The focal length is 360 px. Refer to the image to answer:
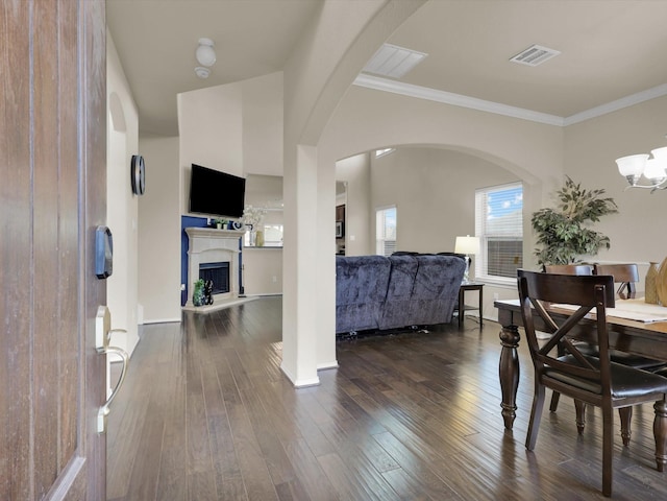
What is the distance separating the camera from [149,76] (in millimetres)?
3178

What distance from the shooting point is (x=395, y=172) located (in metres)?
8.01

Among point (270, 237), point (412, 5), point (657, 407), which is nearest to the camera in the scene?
point (412, 5)

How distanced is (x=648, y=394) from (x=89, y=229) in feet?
7.73

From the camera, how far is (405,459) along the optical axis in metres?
1.93

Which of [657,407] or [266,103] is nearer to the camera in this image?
[657,407]

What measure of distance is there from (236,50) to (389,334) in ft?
11.6

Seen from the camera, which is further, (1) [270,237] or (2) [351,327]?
(1) [270,237]

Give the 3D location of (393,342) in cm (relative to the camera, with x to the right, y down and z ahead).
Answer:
(71, 109, 425)

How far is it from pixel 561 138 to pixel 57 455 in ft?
18.8

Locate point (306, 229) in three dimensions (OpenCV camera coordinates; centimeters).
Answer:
(-22, -18, 298)

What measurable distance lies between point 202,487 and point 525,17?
3653 millimetres

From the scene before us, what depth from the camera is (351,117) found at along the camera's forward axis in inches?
138

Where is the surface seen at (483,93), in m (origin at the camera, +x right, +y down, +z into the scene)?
(1.65, -1.73, 3.98)

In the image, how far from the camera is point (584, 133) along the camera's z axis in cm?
455

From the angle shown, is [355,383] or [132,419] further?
[355,383]

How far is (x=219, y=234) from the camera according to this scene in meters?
6.57

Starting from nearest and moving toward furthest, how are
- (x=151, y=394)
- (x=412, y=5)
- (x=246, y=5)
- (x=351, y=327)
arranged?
1. (x=412, y=5)
2. (x=246, y=5)
3. (x=151, y=394)
4. (x=351, y=327)

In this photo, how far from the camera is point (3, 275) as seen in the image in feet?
1.24

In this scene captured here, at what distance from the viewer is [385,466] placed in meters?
1.88

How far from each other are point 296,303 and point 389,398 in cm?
103

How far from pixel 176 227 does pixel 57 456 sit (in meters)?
5.09

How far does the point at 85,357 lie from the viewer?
23.8 inches
